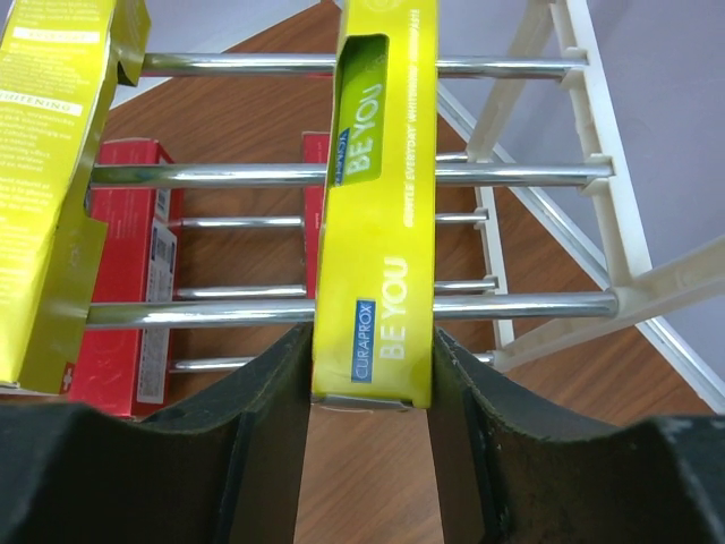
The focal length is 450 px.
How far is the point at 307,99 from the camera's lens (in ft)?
1.393

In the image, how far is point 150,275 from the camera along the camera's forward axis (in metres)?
0.288

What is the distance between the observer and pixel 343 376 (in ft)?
0.398

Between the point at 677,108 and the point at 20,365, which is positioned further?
the point at 677,108

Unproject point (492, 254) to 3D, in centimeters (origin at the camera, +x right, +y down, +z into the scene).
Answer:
(9.5, -1.9, 35.0)

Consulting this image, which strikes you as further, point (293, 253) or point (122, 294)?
point (293, 253)

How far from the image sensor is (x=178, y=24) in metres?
0.420

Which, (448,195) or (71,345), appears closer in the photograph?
(71,345)

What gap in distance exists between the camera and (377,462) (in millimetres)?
326

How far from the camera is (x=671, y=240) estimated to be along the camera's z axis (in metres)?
0.365

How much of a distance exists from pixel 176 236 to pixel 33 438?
329 mm

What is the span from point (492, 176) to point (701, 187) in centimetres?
23.1

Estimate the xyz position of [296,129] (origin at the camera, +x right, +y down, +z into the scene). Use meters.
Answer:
(-0.070, -0.138, 0.413)

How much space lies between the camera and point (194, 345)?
1.127 ft

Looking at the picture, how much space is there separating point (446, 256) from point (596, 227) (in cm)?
15.4

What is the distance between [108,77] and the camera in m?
0.148

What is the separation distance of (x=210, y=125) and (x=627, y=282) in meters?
0.372
